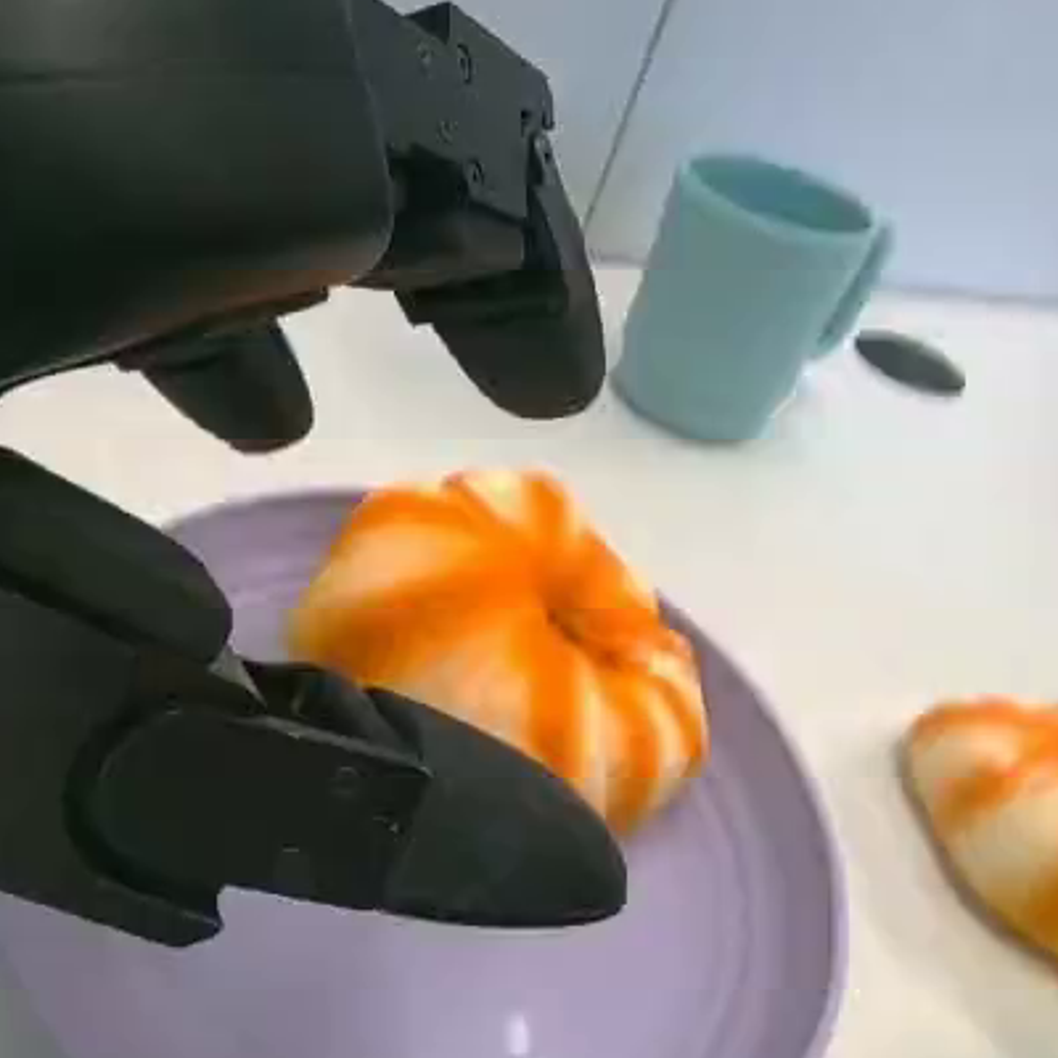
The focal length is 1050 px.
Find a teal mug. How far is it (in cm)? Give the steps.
Position in the image: (755, 300)
Opposite edges: (704, 440), (797, 170)
Apparent span = sqrt((797 - 704)^2 + (440 - 170)^2) = 286 px
True span: about 11.1 cm
Depth = focal length * true span / apparent span = 1050 * 11.1 / 286 = 40.8 cm
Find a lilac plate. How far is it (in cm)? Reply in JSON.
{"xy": [712, 1001], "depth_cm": 23.6}
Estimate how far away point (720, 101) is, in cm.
47.0
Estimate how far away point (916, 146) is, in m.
0.512
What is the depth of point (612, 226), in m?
0.507
